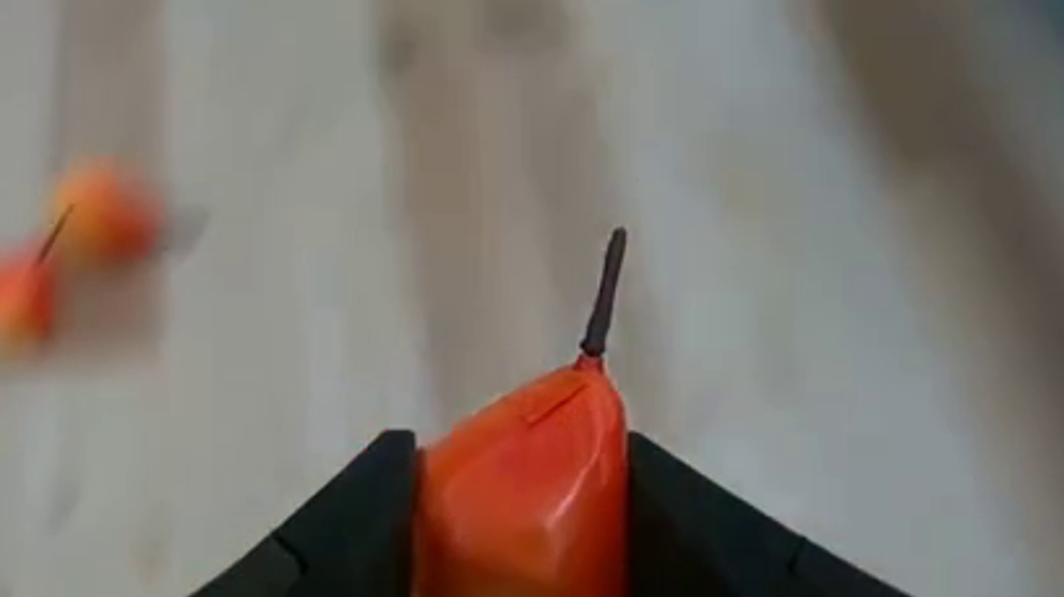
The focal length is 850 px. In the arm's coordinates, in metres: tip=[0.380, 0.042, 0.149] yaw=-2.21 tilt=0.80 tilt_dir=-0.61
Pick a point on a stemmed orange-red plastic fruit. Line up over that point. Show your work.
Stemmed orange-red plastic fruit: at (525, 530)
Going straight down, the gripper lands at: (513, 467)
Error right in the picture: about 0.000 m
Error up in the picture: about -0.012 m
Picture right, in the arm's axes = (cos(yaw), sin(yaw)) = (cos(-2.21), sin(-2.21)) = (-0.597, -0.803)
Picture up, in the arm's axes = (-sin(yaw), cos(yaw)) = (0.803, -0.597)
Move = error right * picture right + error up * picture up = 0.000 * (-0.597, -0.803) + (-0.012) * (0.803, -0.597) = (-0.010, 0.007) m
Target = tip + move = (0.380, 0.042) + (-0.010, 0.007) = (0.370, 0.049) m
Distance to move = sqrt((-0.010)^2 + 0.007^2) = 0.012 m
Lined up before moving (within 0.02 m)? 0.012 < 0.02, so yes
